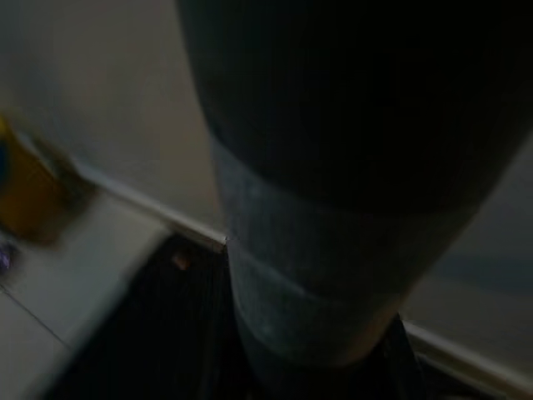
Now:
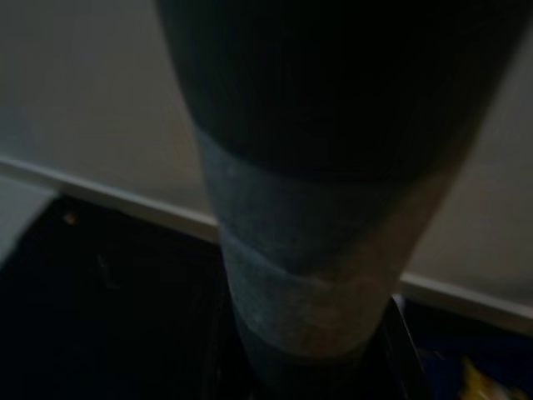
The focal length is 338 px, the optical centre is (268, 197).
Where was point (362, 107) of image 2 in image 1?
moved
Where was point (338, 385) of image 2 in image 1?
on the gripper
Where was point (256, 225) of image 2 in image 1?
on the gripper
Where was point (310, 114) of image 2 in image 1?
moved
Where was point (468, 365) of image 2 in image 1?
out of view
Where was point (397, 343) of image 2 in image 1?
on the gripper
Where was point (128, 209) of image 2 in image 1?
hidden
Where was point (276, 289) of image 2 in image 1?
on the gripper
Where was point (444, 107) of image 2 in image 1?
on the gripper
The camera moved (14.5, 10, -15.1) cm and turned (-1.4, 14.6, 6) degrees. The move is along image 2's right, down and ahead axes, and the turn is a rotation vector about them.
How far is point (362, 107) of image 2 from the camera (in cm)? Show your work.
Same point in image 1: it moved, so can't triangulate
Estimated depth ≈ 3.8 cm
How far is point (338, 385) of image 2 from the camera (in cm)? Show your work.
Same point in image 1: it moves with the camera, so can't triangulate
Estimated depth ≈ 6.6 cm
